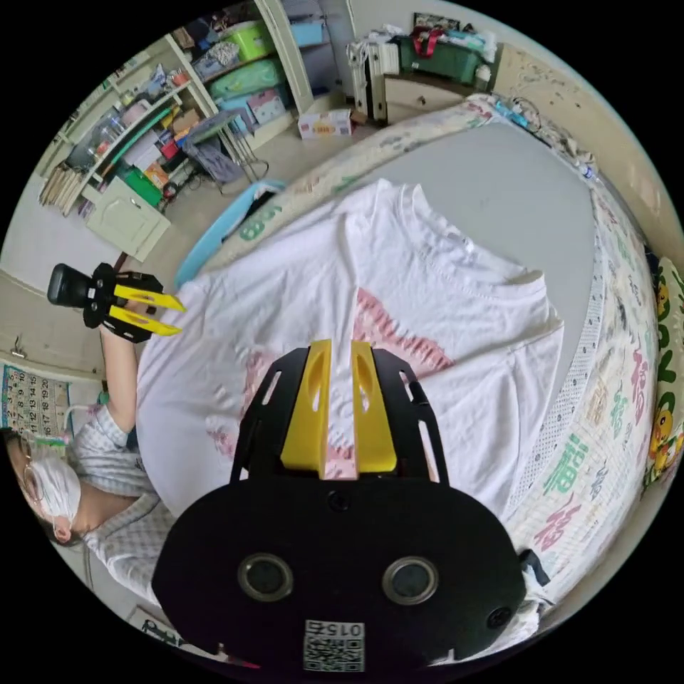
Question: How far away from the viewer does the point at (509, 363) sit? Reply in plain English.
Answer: The point at (509, 363) lies at roughly 23.2 cm from the camera.

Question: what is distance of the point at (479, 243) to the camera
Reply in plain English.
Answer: The distance between the camera and the point at (479, 243) comes out to 28.1 cm.

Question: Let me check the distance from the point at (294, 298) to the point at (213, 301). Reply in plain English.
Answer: The actual distance between the point at (294, 298) and the point at (213, 301) is close to 16.9 cm.

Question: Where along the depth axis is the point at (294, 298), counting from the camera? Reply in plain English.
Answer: From where the picture was taken, the point at (294, 298) is about 30.3 cm away.

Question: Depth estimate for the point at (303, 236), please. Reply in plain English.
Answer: The z-distance from the camera to the point at (303, 236) is 32.0 cm.

